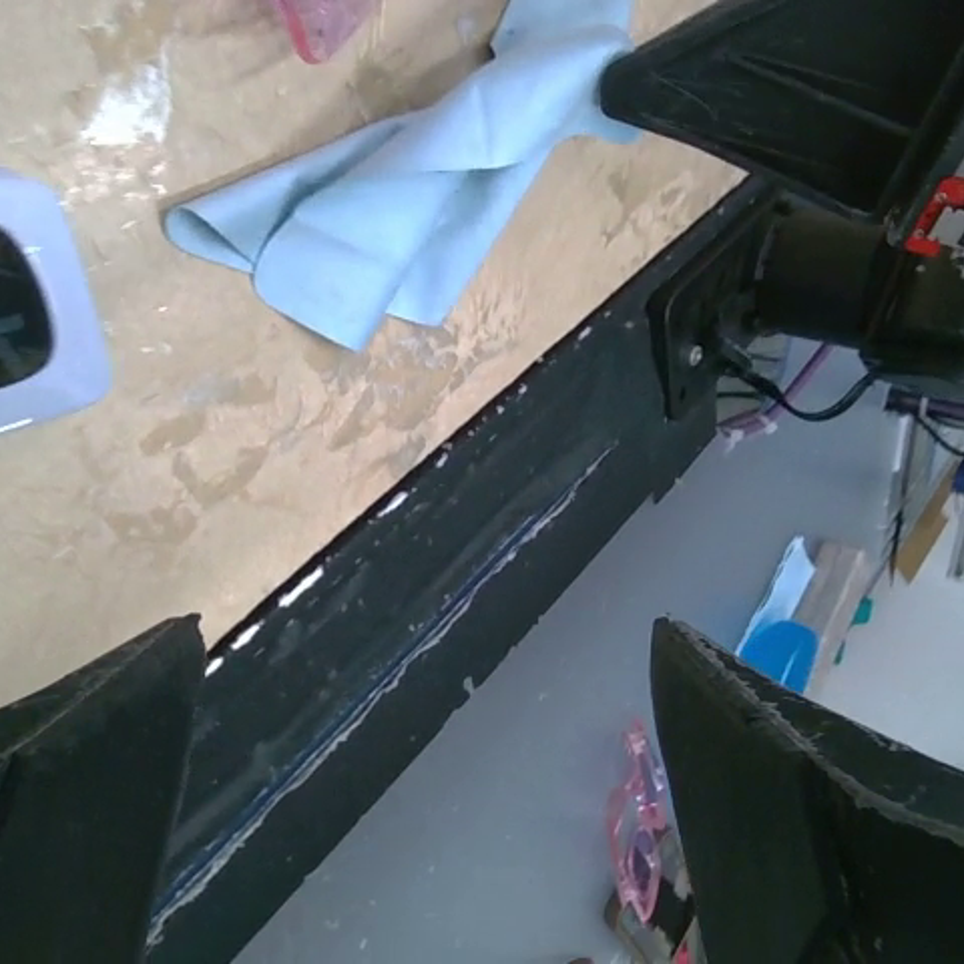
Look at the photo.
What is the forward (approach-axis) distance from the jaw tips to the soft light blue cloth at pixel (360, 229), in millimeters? Something like 128 millimeters.
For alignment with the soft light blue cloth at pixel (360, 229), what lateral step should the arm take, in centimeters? About 2.2 centimeters left.
